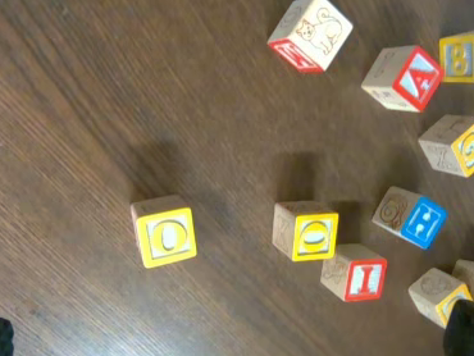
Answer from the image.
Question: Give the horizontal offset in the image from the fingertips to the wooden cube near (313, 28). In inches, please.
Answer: 2.1 in to the right

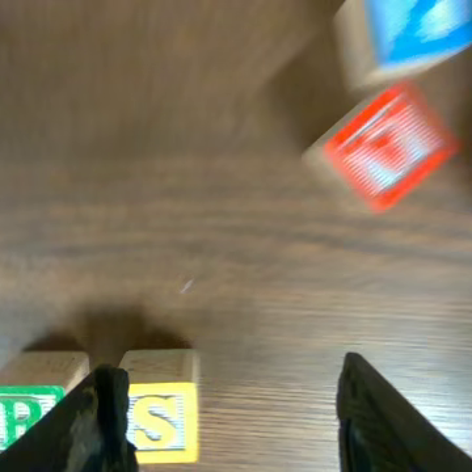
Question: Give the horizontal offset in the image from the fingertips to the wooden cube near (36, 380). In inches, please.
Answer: 2.6 in to the left

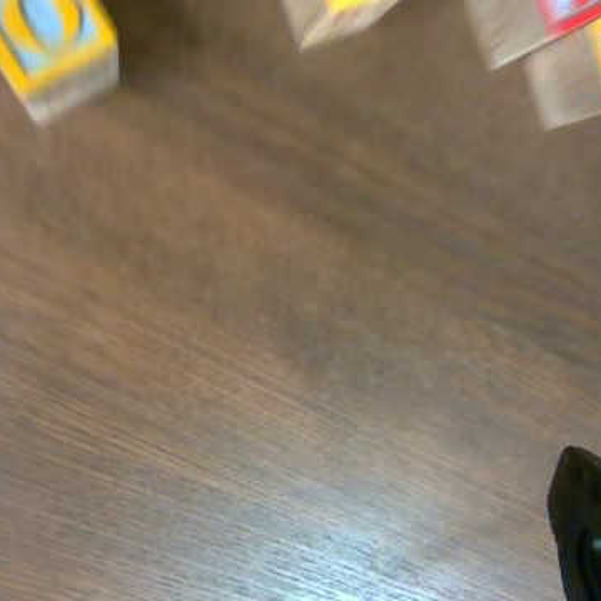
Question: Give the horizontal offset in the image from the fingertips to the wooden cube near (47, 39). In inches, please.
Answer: 2.0 in to the left

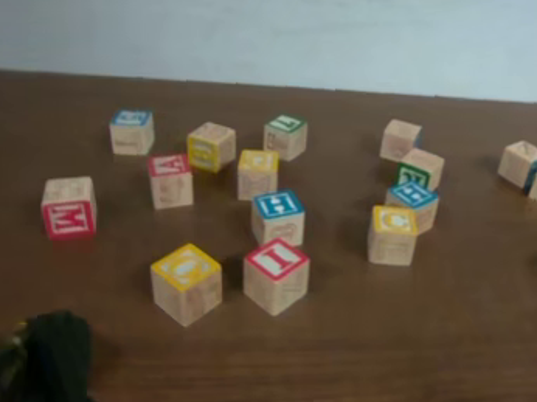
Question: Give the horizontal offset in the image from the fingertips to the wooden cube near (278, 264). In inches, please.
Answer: 1.4 in to the left

